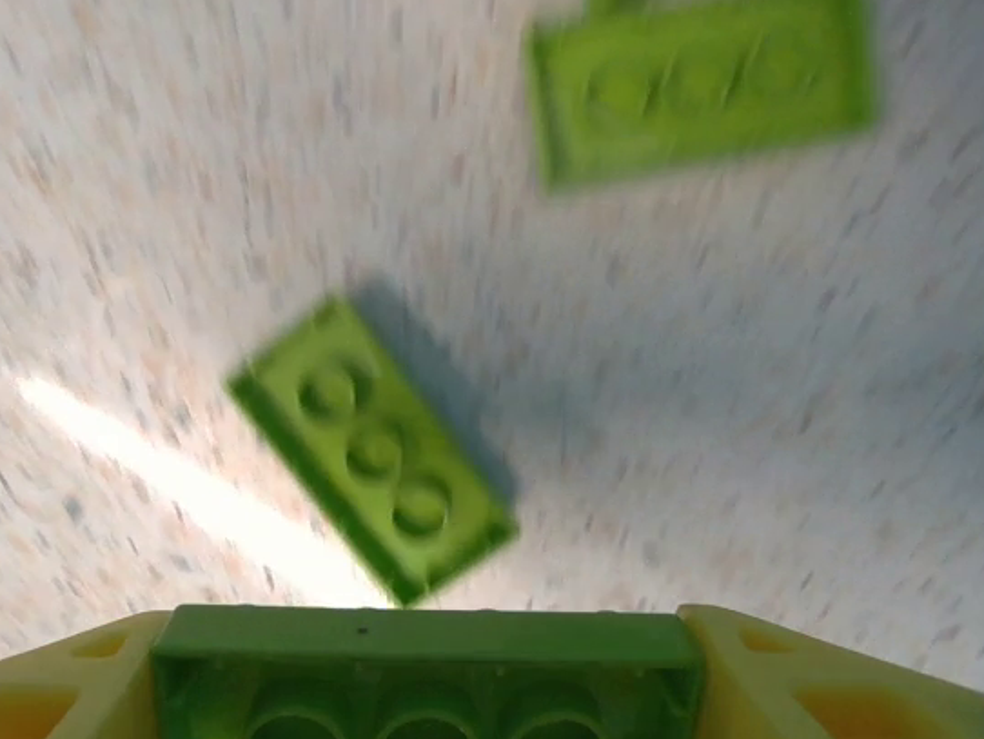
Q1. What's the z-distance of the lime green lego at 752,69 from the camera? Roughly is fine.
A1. 14 centimeters

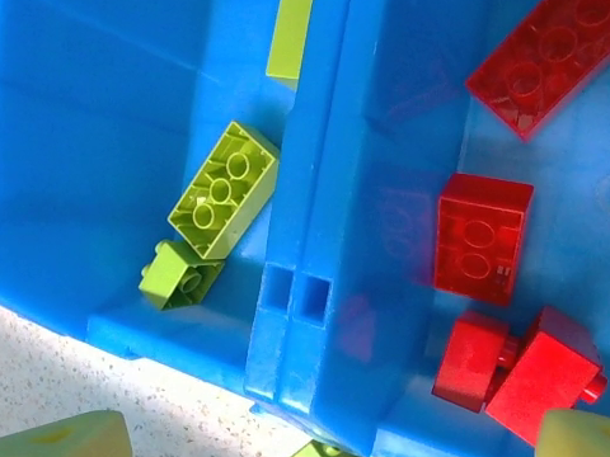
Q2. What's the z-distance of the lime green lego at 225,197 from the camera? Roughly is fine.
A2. 26 centimeters

